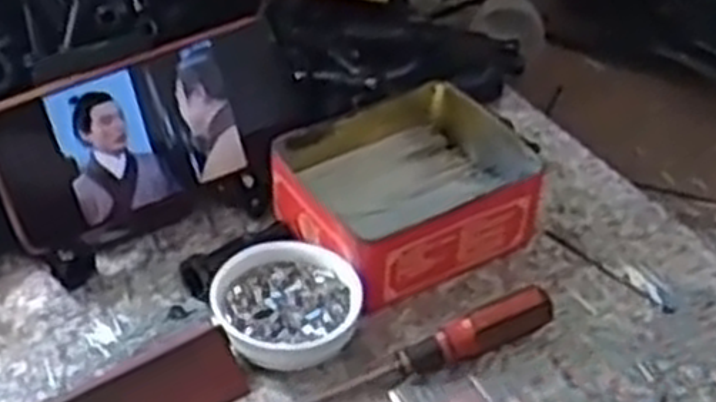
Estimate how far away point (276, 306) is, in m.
0.532
